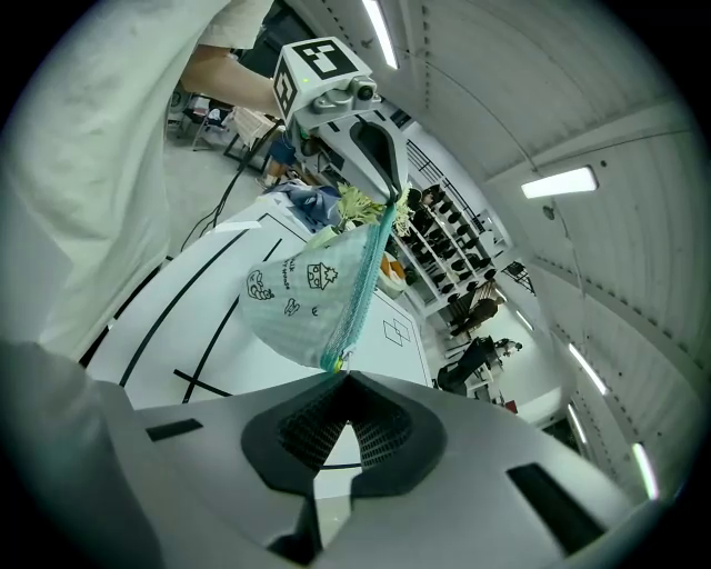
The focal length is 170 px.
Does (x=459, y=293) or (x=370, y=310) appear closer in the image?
(x=370, y=310)

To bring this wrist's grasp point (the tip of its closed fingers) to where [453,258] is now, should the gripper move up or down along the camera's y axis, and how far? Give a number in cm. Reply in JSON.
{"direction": "up", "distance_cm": 64.2}

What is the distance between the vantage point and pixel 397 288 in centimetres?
278.3

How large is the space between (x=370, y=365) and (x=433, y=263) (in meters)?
3.114

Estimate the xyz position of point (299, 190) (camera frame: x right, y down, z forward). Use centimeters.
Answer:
(-28.7, -55.9, 83.7)

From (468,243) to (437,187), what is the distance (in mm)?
1124

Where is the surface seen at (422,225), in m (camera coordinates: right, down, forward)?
(1.268, -1.146, 2.703)

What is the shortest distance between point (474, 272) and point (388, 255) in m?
1.684

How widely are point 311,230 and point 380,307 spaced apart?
555 mm

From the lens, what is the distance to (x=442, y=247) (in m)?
2.741

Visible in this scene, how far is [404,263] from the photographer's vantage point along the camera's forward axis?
10.878ft

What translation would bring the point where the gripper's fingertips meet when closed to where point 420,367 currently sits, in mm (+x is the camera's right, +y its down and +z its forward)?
(267, 234, 459)

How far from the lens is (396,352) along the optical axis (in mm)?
506

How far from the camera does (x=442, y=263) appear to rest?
2.877 metres

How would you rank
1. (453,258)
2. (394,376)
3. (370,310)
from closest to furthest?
(394,376) < (370,310) < (453,258)

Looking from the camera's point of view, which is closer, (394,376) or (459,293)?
(394,376)

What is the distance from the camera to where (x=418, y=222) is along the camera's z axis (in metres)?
2.717

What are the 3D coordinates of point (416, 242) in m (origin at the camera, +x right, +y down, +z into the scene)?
(1.194, -0.864, 2.878)

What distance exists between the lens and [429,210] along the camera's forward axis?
2.557 m

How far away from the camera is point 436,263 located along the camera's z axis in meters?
2.991

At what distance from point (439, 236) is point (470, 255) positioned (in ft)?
2.356

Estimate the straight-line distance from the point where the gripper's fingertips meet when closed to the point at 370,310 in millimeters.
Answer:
435

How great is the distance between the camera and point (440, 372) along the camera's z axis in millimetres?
1857

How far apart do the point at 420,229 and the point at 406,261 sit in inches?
28.97

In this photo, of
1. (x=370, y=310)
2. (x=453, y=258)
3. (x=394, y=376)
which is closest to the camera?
(x=394, y=376)
